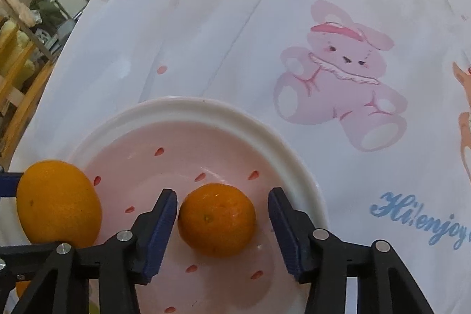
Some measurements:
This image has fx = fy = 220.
**Question:** checking depth order, the pink strawberry-patterned plate or the tablecloth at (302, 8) nearer the camera?
**Answer:** the pink strawberry-patterned plate

**Question:** Looking at the small mandarin, how wide is it? A rough figure will do.
**Answer:** 42 millimeters

**Question:** Checking: how far is the pink strawberry-patterned plate at (266, 129) from the tablecloth? A rough figure will do.
**Answer:** 148 millimeters

